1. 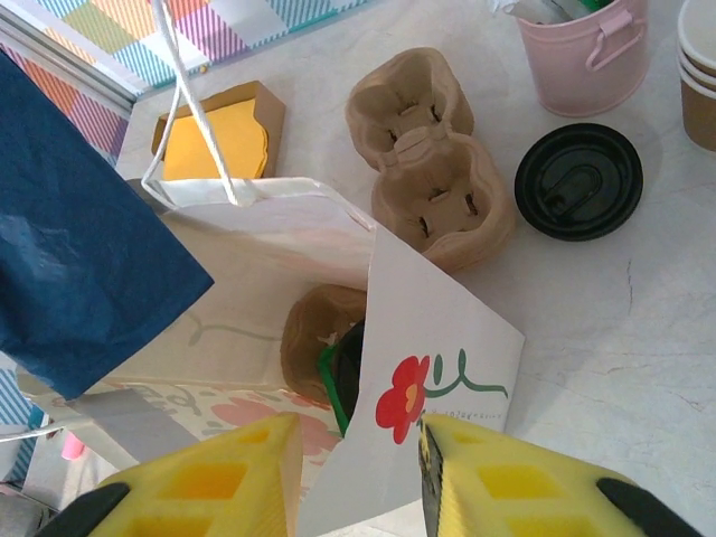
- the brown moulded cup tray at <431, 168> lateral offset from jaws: 6.5 centimeters right
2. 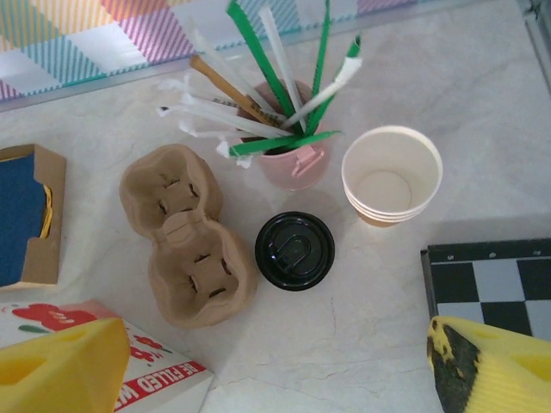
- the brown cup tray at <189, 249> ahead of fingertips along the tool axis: 25.8 centimeters
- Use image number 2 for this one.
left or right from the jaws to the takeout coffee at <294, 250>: Right
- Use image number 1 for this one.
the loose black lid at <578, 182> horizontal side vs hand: Right
